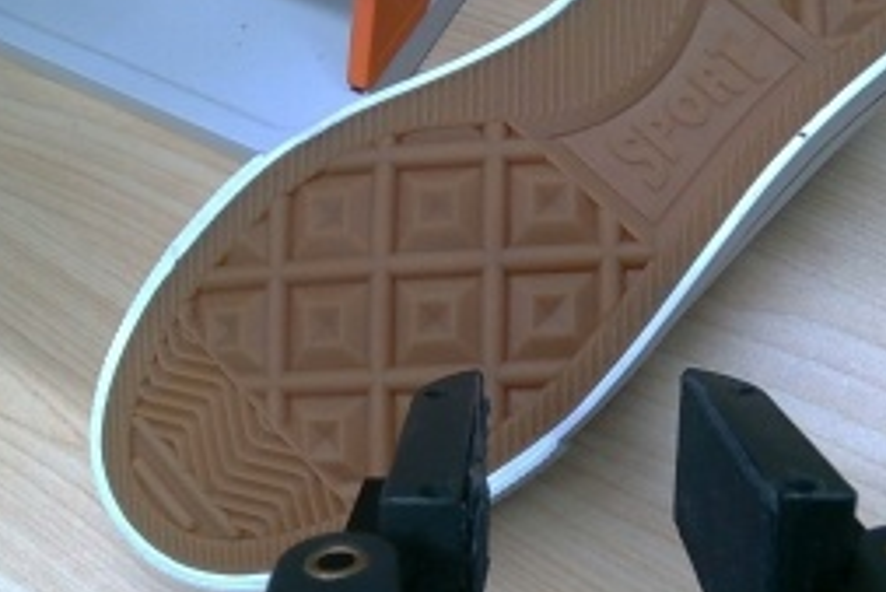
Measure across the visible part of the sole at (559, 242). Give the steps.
Actual size ≈ 7.7 cm
Opposite edges: (402, 85), (657, 340)
Size in the image = √((657 - 402)² + (340 - 85)²) = 361 px
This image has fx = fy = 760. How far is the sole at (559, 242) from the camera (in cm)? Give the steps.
Distance from the camera = focal length · actual size / size in the image = 760 · 7.7 / 361 = 16.2 cm
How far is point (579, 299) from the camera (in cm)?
15.7
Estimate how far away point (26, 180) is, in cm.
24.4
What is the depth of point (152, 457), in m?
0.172
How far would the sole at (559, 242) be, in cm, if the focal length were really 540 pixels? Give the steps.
Distance from the camera = focal length · actual size / size in the image = 540 · 7.7 / 361 = 11.5 cm
